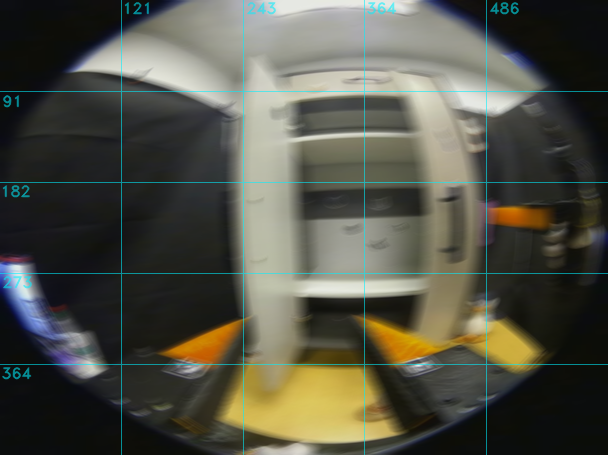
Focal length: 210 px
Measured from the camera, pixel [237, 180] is 247 mm away.
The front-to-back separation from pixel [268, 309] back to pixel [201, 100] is 514 mm.
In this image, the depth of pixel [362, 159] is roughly 637 mm.
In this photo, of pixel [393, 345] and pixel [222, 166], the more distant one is pixel [222, 166].
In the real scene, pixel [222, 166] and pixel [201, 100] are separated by 492 mm, point to point.
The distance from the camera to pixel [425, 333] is 348 mm.
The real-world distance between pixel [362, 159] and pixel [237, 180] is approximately 527 mm.
